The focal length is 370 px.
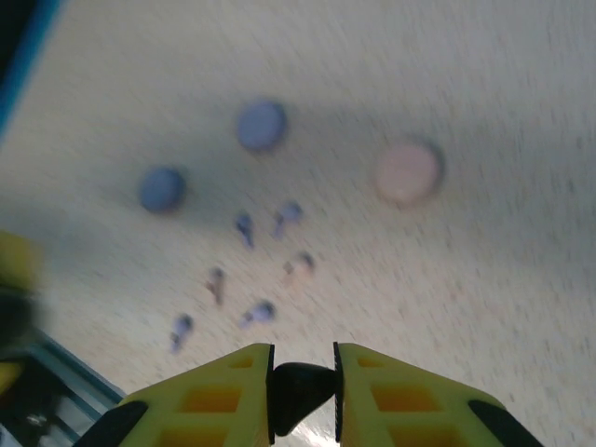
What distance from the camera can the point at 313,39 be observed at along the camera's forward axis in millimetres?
356

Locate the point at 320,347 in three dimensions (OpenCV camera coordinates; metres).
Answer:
(0.017, 0.094, 0.284)

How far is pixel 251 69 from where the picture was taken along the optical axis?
0.380 metres

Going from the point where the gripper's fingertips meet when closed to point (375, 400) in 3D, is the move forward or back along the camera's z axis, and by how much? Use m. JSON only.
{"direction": "back", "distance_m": 0.025}

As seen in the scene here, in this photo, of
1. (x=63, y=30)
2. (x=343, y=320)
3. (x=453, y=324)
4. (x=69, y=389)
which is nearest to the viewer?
(x=453, y=324)

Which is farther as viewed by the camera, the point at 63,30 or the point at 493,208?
the point at 63,30

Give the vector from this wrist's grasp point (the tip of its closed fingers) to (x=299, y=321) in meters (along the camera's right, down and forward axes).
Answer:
(-0.001, 0.042, 0.203)

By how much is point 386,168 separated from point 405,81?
87 millimetres

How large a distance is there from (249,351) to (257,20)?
0.401 metres

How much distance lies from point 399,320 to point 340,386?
0.204 meters

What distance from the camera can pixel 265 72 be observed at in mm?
372

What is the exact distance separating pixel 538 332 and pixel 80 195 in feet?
1.597

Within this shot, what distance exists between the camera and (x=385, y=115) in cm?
30.8

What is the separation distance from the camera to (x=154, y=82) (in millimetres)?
439

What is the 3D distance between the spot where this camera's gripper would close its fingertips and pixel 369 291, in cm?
19.4

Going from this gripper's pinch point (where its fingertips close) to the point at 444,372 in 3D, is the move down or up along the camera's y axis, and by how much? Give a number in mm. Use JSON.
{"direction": "down", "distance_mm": 65}

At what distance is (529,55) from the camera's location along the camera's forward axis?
27.2 cm

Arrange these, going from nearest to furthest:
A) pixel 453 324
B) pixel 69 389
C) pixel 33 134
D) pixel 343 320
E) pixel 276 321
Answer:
pixel 453 324
pixel 343 320
pixel 276 321
pixel 69 389
pixel 33 134

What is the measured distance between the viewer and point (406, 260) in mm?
274

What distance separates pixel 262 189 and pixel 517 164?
0.207m

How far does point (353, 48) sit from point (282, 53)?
75mm

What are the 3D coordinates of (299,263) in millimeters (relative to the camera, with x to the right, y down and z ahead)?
(0, 30, 307)

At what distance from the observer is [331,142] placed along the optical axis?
0.322 metres

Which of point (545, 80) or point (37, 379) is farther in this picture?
point (37, 379)

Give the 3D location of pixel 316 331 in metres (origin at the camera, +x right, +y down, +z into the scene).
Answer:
(0.013, 0.082, 0.289)

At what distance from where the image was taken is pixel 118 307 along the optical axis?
0.378 metres

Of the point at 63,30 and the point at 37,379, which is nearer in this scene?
the point at 37,379
